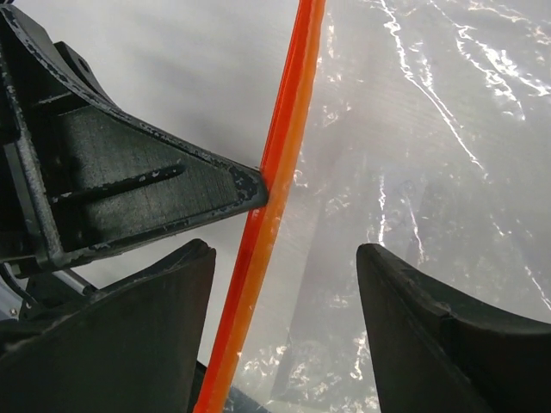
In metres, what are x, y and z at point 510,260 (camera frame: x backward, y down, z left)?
(-0.235, 0.035, -0.153)

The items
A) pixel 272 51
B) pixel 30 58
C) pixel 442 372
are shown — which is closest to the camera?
pixel 442 372

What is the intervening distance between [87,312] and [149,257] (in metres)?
0.285

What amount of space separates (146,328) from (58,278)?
0.362 meters

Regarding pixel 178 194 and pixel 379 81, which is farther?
pixel 379 81

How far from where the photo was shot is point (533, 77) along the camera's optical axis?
0.722ft

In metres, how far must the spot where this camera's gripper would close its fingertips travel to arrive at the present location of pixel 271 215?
0.017

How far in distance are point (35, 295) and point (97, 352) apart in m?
0.412

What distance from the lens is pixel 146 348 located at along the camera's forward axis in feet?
0.278

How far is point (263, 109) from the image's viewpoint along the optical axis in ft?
0.950

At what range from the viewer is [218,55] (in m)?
0.300

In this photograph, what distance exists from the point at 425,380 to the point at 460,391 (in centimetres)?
1.6

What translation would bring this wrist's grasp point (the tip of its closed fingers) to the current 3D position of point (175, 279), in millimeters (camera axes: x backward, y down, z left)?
(45, 3, 31)

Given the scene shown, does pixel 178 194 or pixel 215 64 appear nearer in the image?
pixel 178 194

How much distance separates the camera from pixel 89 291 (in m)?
0.382

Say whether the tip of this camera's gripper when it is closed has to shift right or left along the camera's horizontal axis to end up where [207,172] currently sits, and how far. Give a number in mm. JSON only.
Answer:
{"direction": "left", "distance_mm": 31}

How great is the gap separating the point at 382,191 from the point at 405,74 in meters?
0.081

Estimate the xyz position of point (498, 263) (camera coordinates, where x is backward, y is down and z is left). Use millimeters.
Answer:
(-238, 38, -147)

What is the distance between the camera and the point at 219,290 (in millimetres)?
322

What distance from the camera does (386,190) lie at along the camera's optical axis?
0.261m

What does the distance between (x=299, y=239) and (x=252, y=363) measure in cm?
11.8

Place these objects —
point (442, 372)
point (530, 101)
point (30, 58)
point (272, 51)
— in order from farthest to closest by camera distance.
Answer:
point (272, 51) > point (530, 101) > point (30, 58) > point (442, 372)

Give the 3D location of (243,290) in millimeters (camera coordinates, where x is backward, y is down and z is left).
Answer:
(-160, 36, 14)

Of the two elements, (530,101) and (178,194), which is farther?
(530,101)

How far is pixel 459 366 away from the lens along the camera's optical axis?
0.062 metres

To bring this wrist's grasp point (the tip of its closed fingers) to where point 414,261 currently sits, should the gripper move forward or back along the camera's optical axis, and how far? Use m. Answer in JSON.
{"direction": "forward", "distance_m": 0.109}

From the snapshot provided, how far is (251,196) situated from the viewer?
15.3cm
